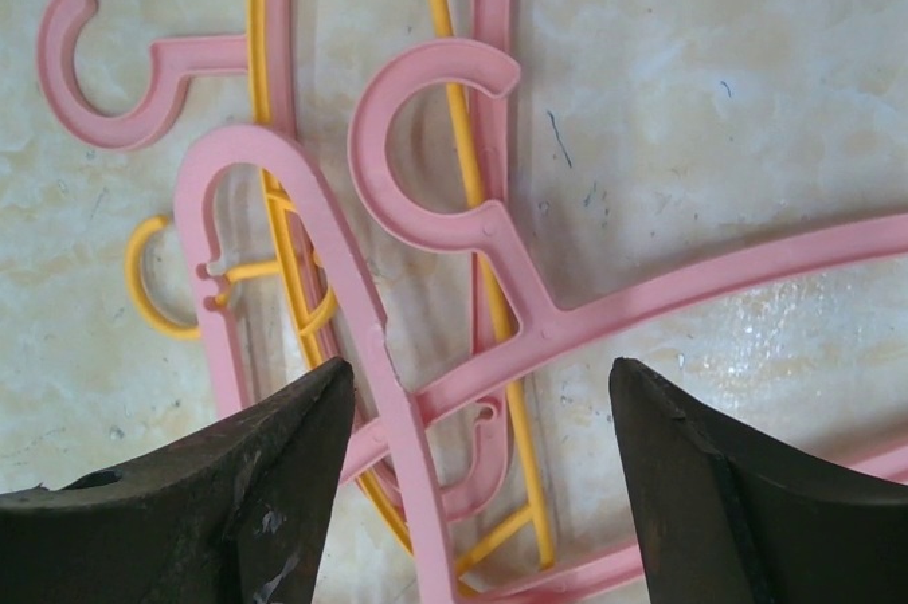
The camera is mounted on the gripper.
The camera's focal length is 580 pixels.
Query: what sideways move puts the gripper in line with the pink hook seen at (x=188, y=57)?
Options: right: 13.5 centimeters | left: 13.5 centimeters
Result: left: 13.5 centimeters
Query: How far should I advance the hand so its fingertips are level with the pink hook seen at (x=188, y=57)?
Options: 16.6 centimeters | 7.7 centimeters | 3.6 centimeters
Result: 16.6 centimeters
